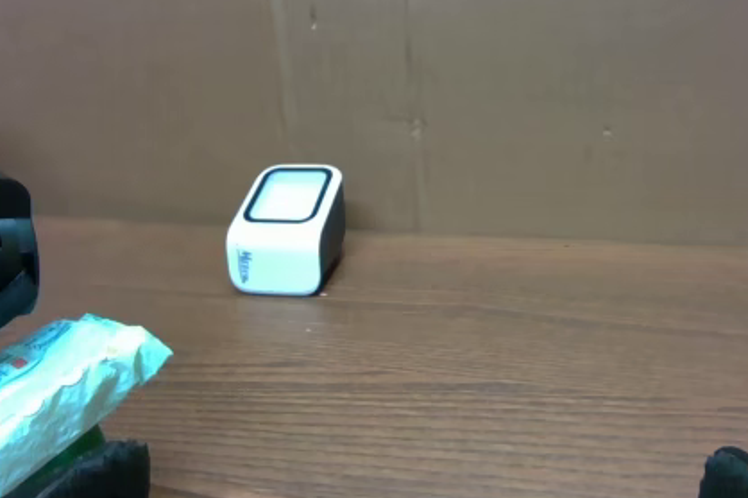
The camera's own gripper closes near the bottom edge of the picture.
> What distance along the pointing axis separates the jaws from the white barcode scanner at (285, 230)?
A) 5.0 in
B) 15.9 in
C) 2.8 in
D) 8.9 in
B
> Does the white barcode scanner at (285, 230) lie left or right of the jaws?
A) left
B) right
A
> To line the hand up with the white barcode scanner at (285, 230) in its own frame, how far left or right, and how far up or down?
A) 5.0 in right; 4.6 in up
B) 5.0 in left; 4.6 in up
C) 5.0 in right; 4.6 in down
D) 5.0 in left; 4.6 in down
D
